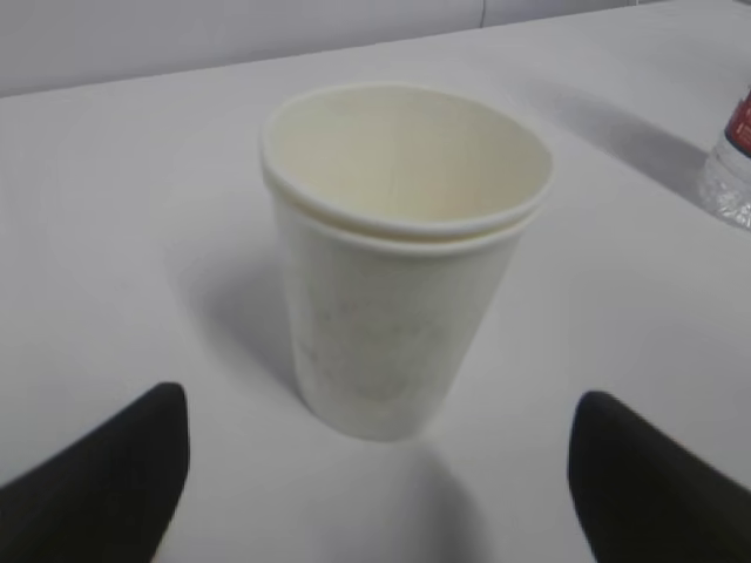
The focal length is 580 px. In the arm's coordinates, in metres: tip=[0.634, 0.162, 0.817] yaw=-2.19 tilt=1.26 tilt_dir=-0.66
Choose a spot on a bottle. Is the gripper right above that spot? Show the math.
Bottle: pixel (725, 175)
Going straight down, the gripper lands at: (355, 549)
Gap right in the picture ≈ 0.180 m
Gap up in the picture ≈ 0.186 m
Picture right, in the arm's axes = (cos(yaw), sin(yaw)) = (cos(-2.19), sin(-2.19)) = (-0.580, -0.814)
Picture up, in the arm's axes = (-sin(yaw), cos(yaw)) = (0.814, -0.580)
Move = gap right × picture right + gap up × picture up = 0.180 × (-0.580, -0.814) + 0.186 × (0.814, -0.580) = (0.047, -0.254) m
Goal = tip + move = (0.634, 0.162) + (0.047, -0.254) = (0.681, -0.092) m
Distance to move = √(0.047² + (-0.254)²) = 0.258 m
Lined up (within 0.02 m)? 0.258 ≥ 0.02, so no
